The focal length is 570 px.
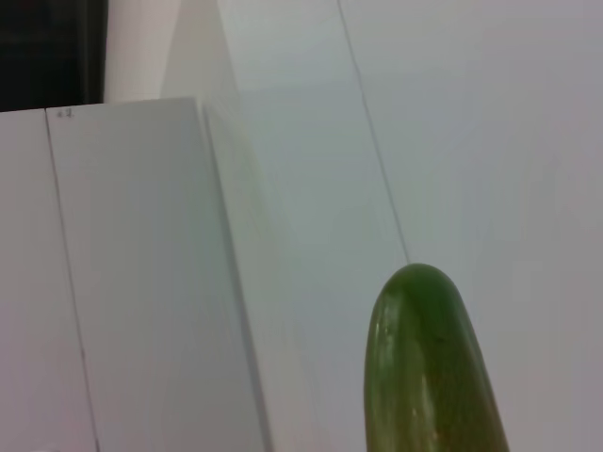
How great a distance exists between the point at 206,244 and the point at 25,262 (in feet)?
1.107

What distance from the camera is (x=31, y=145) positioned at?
111.8cm

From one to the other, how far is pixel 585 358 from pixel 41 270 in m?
0.979

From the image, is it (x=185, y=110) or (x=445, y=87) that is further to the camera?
(x=185, y=110)

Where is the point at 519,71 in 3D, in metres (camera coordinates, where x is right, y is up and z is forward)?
(0.154, 0.114, 0.418)

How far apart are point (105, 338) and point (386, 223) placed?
714mm

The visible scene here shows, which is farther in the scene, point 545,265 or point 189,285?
point 189,285

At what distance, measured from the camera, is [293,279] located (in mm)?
891

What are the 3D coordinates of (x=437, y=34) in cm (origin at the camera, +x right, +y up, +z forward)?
(11.1, 16.5, 49.1)

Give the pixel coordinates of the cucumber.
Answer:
(429,368)

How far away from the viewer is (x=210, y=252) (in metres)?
1.178

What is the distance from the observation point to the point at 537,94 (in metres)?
0.408

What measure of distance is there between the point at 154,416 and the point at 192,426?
0.246ft

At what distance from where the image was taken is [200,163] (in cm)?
119.9

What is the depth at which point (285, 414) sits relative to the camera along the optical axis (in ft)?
3.453

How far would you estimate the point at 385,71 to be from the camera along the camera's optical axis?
568 millimetres

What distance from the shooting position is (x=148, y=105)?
1.189 meters

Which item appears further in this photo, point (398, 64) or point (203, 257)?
point (203, 257)
